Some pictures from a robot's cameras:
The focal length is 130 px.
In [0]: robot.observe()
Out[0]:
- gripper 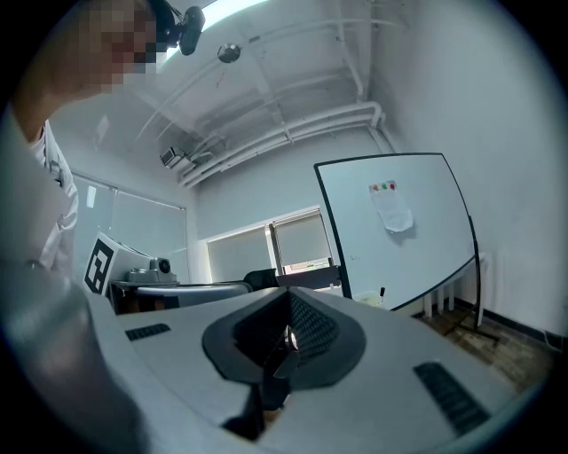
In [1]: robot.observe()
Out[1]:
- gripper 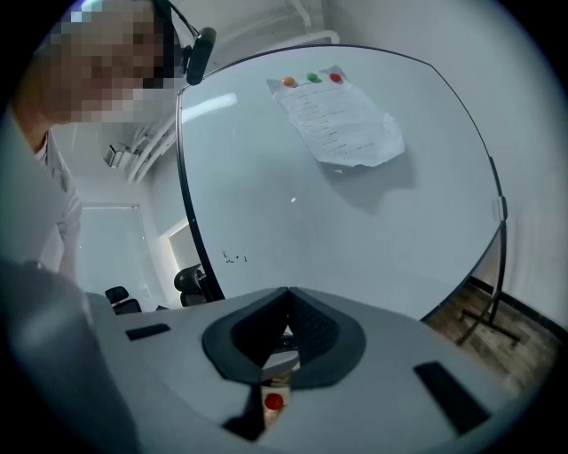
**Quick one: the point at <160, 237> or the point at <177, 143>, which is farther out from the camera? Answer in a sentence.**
For the point at <177, 143> versus the point at <160, 237>, the deeper object is the point at <160, 237>.

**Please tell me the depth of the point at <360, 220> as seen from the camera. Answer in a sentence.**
The z-distance from the camera to the point at <360, 220> is 0.22 meters.

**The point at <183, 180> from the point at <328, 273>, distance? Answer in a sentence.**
The distance from the point at <183, 180> to the point at <328, 273> is 0.35 meters.

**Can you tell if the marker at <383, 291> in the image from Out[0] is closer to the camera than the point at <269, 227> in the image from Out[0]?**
Yes

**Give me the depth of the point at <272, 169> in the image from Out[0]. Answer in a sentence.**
From the look of it, the point at <272, 169> in the image from Out[0] is 2.00 meters from the camera.

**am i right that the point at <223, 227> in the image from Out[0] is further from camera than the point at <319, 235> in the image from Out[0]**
Yes

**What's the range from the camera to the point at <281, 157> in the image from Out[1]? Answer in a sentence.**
The point at <281, 157> in the image from Out[1] has a depth from the camera of 0.23 meters.

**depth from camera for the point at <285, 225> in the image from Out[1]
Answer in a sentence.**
The distance from the camera to the point at <285, 225> in the image from Out[1] is 0.23 meters.

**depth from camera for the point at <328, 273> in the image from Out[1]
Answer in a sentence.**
The point at <328, 273> in the image from Out[1] has a depth from the camera of 0.23 meters.

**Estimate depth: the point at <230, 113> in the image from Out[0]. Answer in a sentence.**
The point at <230, 113> in the image from Out[0] appears at a camera distance of 1.81 meters.

